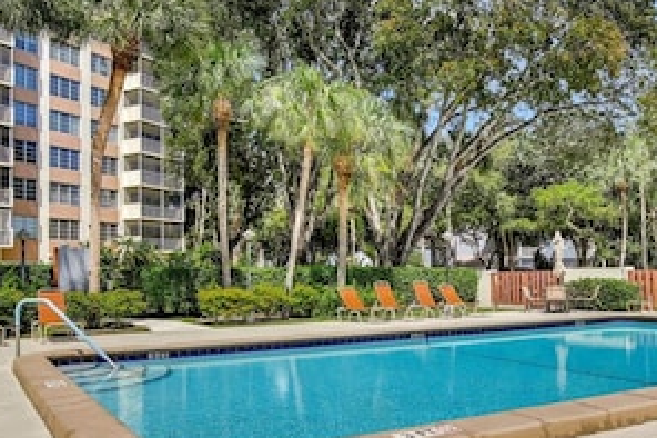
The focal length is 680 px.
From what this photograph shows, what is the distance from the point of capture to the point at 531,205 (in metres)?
43.3

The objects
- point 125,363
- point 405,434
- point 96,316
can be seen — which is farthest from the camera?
point 96,316

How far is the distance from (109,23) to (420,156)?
42.9 ft

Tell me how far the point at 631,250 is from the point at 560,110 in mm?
25866

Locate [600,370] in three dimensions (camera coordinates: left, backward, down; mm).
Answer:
(-4639, -11451, 2592)

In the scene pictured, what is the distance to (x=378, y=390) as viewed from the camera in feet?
31.3

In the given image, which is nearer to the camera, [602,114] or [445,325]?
[445,325]

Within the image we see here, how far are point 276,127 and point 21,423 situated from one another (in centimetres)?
1497

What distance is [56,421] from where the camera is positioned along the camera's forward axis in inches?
213

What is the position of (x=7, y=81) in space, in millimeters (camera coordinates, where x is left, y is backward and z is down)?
(18217, -38711, -7745)

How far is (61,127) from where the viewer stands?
140 ft

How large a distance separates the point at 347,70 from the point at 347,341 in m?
14.9

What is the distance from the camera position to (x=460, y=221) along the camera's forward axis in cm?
4298

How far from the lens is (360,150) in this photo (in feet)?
72.5

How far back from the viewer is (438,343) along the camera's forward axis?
597 inches

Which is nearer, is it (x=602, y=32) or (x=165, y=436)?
(x=165, y=436)

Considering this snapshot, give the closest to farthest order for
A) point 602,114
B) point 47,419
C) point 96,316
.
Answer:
point 47,419
point 96,316
point 602,114

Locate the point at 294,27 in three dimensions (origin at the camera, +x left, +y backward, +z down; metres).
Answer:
(1.31, -25.98, -7.17)

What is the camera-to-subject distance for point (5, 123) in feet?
125

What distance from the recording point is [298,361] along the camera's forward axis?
12.4 meters

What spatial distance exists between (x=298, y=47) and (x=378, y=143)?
644 cm

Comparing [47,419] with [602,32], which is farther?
[602,32]

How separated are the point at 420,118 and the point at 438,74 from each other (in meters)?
5.10
